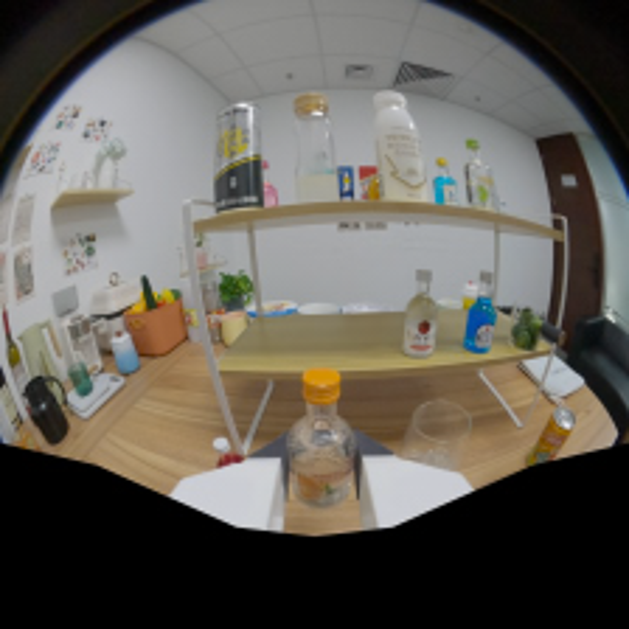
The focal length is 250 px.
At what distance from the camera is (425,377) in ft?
1.602

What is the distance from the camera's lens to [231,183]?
0.692 feet

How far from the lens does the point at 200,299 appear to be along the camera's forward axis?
0.239 meters

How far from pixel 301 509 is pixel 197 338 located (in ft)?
2.142

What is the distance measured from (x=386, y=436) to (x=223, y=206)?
1.267 feet

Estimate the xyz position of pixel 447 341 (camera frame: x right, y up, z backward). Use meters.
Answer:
(0.180, -0.034, -0.297)

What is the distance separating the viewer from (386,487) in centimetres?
6.7

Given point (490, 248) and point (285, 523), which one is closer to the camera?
point (285, 523)

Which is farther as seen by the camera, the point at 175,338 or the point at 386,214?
the point at 175,338

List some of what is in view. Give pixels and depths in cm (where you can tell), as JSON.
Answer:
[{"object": "clear red-labelled bottle", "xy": [419, 318]}, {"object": "orange-yellow cap", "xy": [321, 386], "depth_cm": 9.5}, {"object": "blue bottle", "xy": [481, 321], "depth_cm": 24.1}, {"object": "white-framed wooden two-tier shelf", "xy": [366, 214], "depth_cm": 22.3}, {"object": "wooden counter", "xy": [155, 428], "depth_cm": 35.6}, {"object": "empty clear stemless glass", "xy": [439, 428]}]

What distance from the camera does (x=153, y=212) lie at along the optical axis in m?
0.982

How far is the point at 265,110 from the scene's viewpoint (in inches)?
63.28

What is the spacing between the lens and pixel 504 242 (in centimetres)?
177.8

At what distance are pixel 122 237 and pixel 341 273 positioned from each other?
164.9 cm

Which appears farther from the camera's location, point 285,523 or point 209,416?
point 209,416

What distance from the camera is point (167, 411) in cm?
40.9

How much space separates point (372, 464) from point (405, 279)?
209.3 cm

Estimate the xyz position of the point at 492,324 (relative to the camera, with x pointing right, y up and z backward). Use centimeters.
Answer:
(21.4, -1.0, -23.8)
